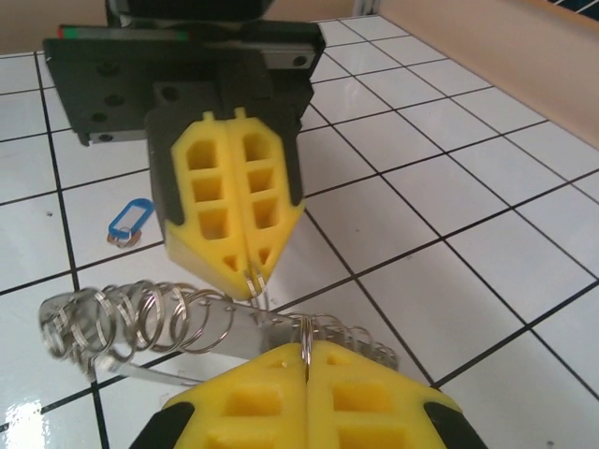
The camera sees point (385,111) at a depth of 48.8 cm.
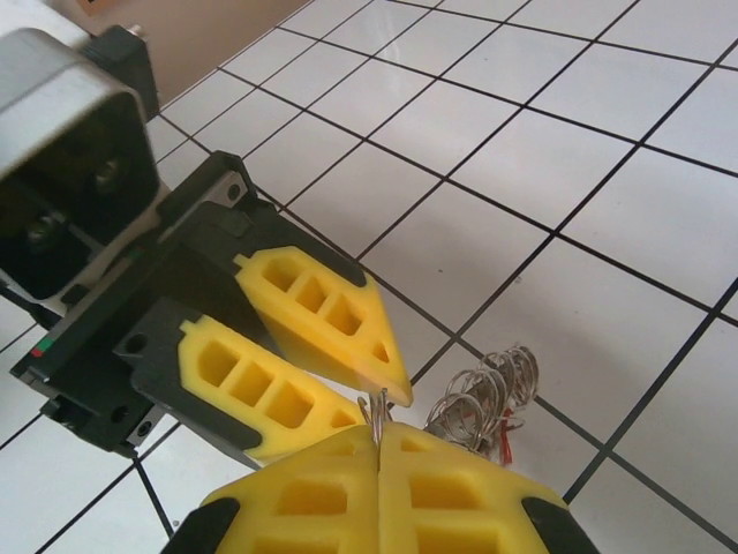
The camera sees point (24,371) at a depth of 12.1 cm.
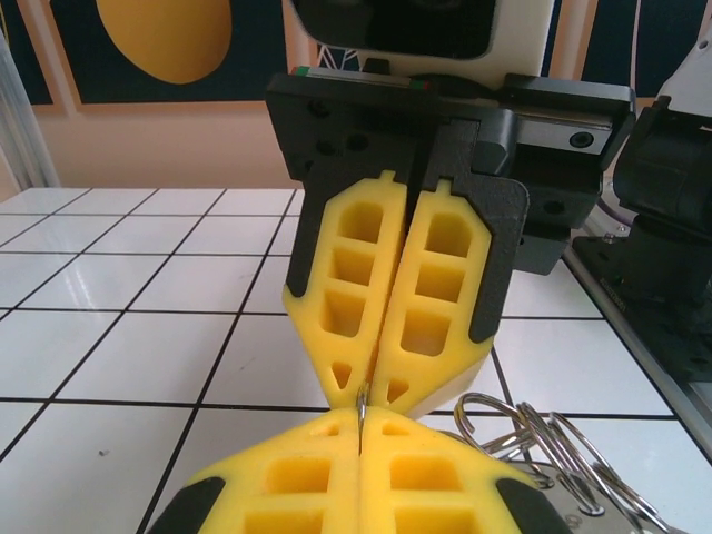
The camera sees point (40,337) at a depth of 34.4 cm.
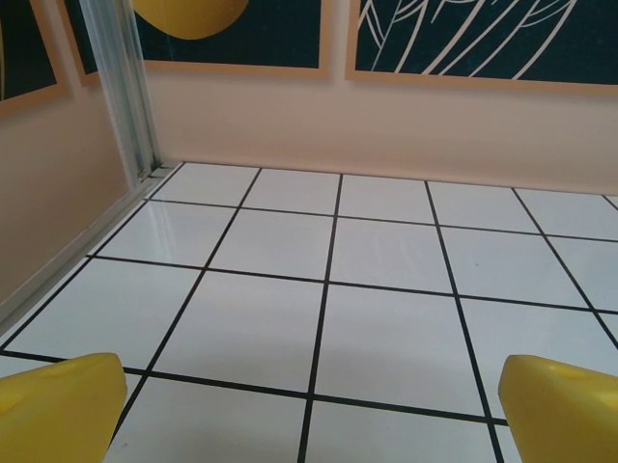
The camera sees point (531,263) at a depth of 32.6 cm.
